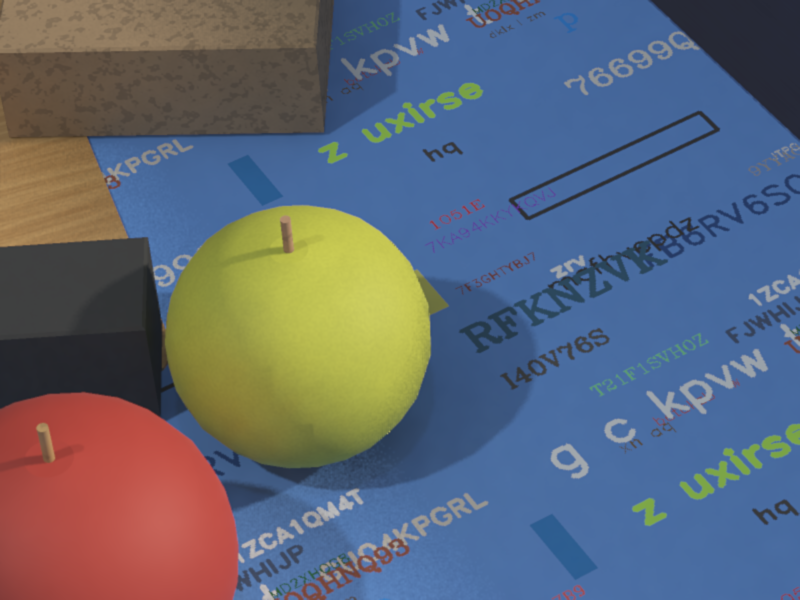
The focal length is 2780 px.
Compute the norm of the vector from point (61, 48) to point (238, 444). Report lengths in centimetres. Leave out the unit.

14.4

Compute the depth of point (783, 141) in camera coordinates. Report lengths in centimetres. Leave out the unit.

75.8

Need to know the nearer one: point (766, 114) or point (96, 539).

point (96, 539)

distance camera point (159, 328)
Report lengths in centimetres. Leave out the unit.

71.0

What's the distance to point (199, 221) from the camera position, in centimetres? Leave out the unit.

74.8

